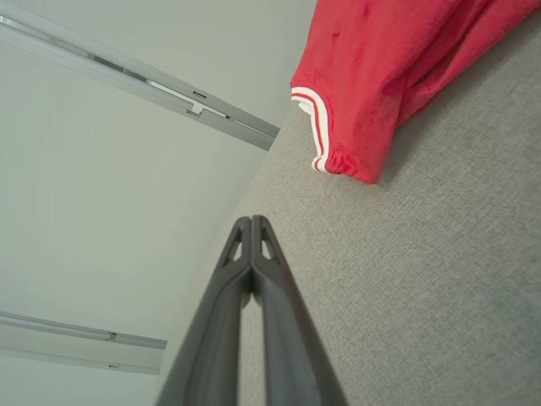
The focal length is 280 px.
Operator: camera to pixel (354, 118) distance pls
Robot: about 7.5 inches
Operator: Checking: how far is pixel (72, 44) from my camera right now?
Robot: about 16.6 inches
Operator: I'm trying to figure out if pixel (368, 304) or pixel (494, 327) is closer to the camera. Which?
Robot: pixel (494, 327)
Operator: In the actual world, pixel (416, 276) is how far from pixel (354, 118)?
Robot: about 4.1 inches
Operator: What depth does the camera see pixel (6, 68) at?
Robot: about 16.3 inches
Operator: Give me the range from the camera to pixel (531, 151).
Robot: about 5.2 inches
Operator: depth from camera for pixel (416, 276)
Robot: about 6.3 inches
